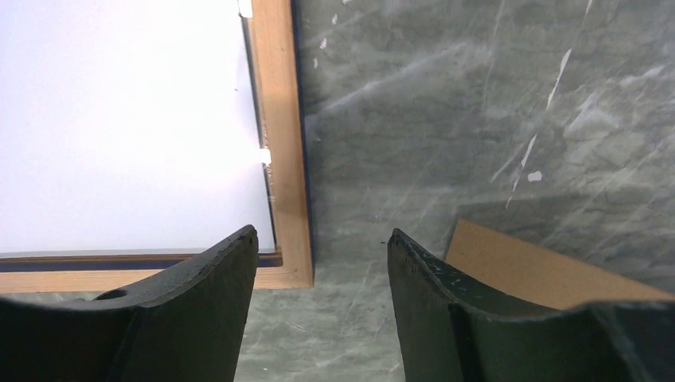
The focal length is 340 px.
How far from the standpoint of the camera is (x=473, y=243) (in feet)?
0.601

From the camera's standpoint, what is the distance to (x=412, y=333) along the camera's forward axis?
0.328 feet

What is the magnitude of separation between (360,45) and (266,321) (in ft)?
0.580

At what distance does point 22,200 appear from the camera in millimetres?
187

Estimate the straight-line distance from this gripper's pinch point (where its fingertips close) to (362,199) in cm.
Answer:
4.2

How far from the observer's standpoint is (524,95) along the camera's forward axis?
0.522 feet

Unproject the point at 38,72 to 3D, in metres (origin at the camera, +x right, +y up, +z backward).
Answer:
(-0.137, 0.055, -0.157)

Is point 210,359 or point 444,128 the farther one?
point 444,128

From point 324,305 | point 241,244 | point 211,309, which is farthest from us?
point 324,305

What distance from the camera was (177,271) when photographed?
93 millimetres

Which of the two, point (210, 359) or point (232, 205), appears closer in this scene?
point (210, 359)

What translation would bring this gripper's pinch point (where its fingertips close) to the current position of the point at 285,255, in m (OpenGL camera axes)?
(-0.020, -0.015, -0.029)

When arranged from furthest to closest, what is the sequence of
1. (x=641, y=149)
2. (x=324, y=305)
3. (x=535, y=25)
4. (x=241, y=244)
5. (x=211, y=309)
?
1. (x=324, y=305)
2. (x=641, y=149)
3. (x=535, y=25)
4. (x=241, y=244)
5. (x=211, y=309)

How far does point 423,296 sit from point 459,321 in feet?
0.083

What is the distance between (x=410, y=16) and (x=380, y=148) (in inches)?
2.35

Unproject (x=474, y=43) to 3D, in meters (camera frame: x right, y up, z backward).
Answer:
(0.060, 0.066, -0.149)

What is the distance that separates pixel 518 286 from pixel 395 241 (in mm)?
80

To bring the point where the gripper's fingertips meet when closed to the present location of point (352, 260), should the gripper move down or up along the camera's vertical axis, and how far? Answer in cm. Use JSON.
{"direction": "down", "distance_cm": 2.2}

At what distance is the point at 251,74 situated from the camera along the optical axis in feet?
0.508

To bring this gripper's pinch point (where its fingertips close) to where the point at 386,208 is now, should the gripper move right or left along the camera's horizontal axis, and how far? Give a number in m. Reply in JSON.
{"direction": "right", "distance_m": 0.033}

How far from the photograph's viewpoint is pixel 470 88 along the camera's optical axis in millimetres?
158

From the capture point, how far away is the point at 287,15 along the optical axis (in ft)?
0.435

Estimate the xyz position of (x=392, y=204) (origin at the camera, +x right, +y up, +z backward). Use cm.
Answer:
(3.0, -0.6, -18.5)

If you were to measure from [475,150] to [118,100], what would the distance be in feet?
0.574

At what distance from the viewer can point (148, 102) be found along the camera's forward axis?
0.162m

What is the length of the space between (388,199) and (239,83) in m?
0.094

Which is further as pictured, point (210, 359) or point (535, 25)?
point (535, 25)
